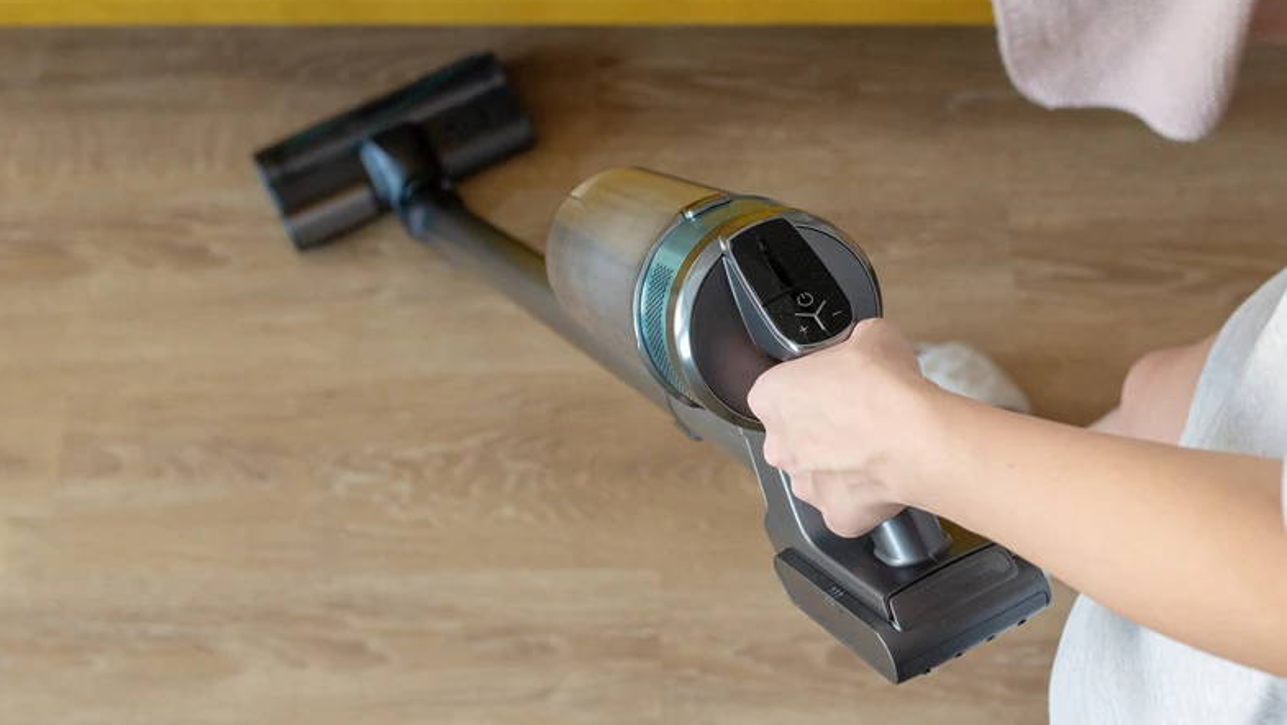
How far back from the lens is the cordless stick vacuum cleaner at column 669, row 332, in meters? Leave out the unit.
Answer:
1.44
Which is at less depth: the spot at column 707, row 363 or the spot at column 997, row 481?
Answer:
spot at column 997, row 481
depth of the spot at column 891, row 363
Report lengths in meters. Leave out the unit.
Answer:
1.25
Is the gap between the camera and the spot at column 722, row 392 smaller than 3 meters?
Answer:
Yes
